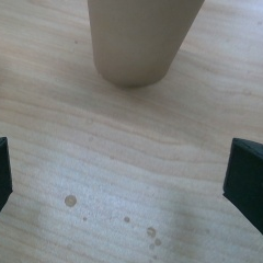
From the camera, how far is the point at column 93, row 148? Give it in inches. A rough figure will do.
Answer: 5 in.
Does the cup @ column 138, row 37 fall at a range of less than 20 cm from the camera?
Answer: Yep.
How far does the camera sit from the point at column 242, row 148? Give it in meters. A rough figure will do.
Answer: 0.09 m.
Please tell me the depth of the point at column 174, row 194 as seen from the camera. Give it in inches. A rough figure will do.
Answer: 5 in.
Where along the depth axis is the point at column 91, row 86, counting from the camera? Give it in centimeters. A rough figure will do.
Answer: 15 cm.
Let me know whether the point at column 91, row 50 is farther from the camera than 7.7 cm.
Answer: Yep.
